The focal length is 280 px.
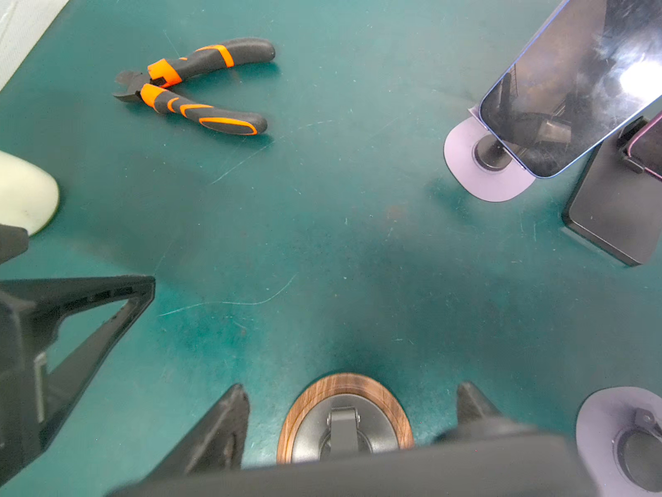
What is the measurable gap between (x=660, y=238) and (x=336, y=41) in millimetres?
352

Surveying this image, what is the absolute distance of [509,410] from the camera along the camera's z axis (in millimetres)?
198

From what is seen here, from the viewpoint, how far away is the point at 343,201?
0.246 m

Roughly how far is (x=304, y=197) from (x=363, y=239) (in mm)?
64

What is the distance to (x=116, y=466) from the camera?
0.683 feet

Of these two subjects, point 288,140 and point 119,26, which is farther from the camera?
point 119,26

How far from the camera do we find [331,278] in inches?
9.02

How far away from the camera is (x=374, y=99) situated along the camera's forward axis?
27.2 centimetres

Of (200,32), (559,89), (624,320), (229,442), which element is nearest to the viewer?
(229,442)

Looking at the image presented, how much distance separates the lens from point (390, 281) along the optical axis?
226 millimetres

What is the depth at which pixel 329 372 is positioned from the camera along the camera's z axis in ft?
0.696

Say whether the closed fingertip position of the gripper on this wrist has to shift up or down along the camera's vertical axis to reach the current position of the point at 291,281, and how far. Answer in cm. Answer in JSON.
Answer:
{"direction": "up", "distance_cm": 2.3}

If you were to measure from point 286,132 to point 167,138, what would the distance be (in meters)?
0.114

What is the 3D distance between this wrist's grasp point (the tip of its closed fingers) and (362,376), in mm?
121

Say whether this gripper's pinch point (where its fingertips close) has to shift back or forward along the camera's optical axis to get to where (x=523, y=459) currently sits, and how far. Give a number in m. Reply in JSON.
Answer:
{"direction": "back", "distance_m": 0.053}

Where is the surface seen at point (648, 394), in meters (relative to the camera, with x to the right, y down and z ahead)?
(0.235, 0.101, 0.193)

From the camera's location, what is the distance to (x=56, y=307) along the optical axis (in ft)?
0.369

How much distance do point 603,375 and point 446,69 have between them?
28.9 cm

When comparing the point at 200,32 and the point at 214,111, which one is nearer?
the point at 214,111

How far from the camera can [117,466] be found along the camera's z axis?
20.8 centimetres

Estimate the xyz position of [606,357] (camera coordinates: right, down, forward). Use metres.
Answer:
(0.212, 0.079, 0.202)

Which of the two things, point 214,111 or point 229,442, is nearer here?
point 229,442

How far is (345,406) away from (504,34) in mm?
381

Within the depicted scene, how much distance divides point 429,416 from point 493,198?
17.5 cm

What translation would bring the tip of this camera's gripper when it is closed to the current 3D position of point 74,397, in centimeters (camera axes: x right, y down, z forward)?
(-11.2, 1.0, 3.1)

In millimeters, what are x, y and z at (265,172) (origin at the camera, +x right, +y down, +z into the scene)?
(-58, -66, 259)

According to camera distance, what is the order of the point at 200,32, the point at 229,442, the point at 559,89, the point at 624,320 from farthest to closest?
the point at 200,32 → the point at 624,320 → the point at 559,89 → the point at 229,442
